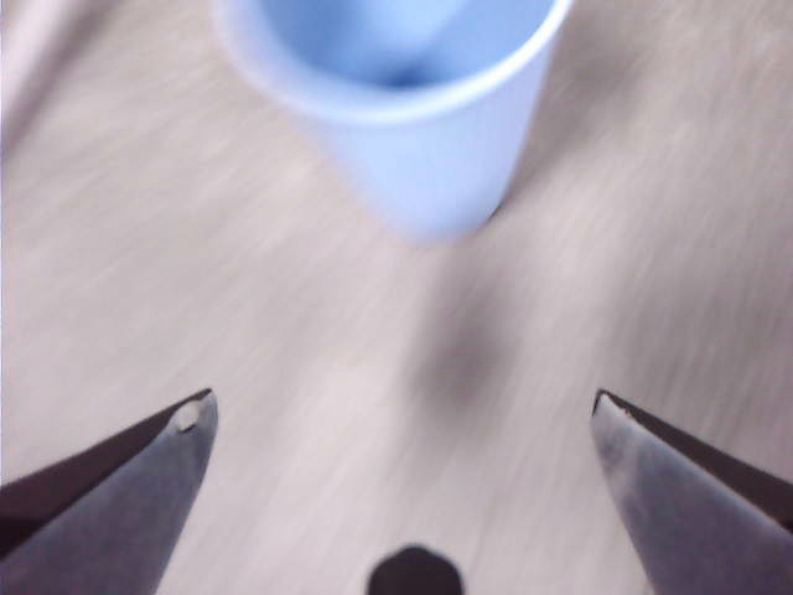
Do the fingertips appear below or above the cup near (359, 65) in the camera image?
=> below
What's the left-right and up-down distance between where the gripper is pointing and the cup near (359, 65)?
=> left: 16 mm; up: 77 mm
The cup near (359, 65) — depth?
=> 200 mm
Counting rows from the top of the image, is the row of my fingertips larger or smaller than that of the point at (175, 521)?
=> smaller
